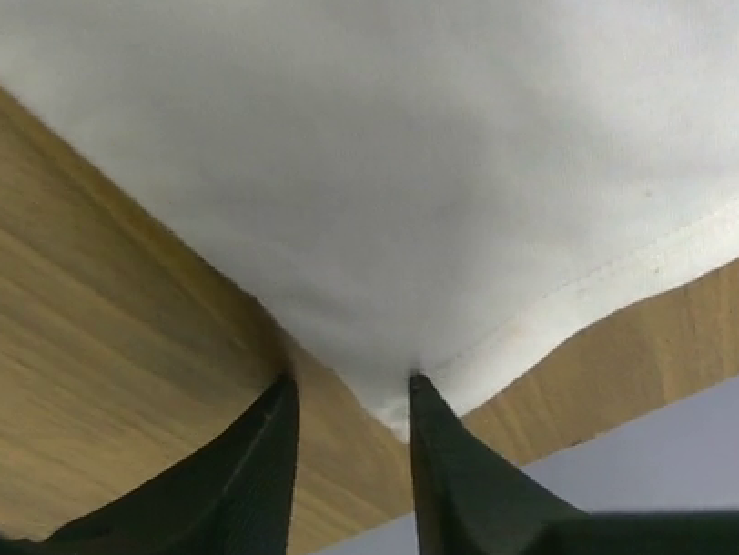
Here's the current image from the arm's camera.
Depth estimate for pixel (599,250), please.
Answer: 5.5 inches
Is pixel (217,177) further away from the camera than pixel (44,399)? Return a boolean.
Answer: False
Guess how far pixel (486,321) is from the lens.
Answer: 5.9 inches
